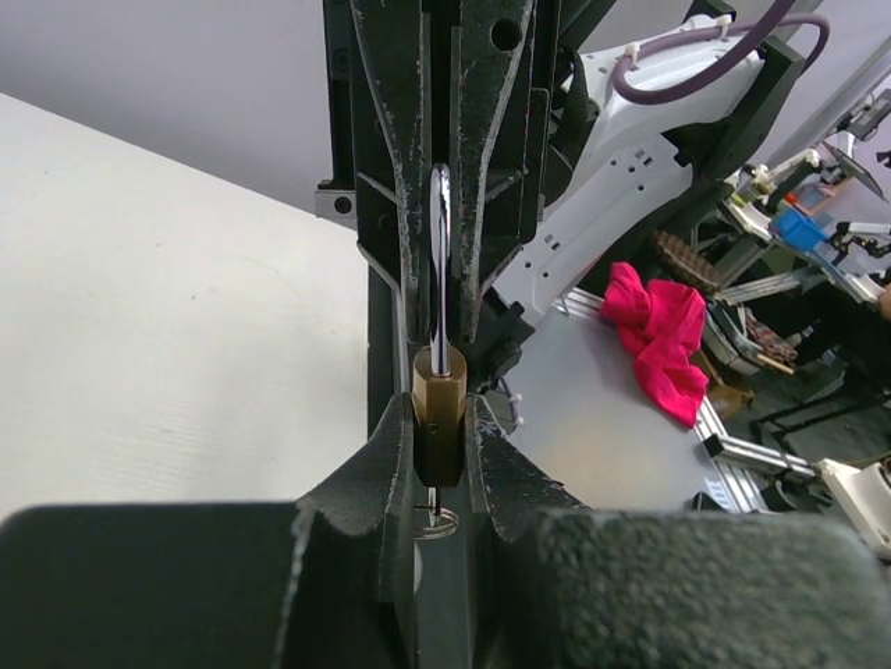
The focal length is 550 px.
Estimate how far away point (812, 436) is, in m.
3.02
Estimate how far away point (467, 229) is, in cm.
12.2
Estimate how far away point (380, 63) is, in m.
0.14
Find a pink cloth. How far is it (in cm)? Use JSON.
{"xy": [660, 317], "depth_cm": 88.3}
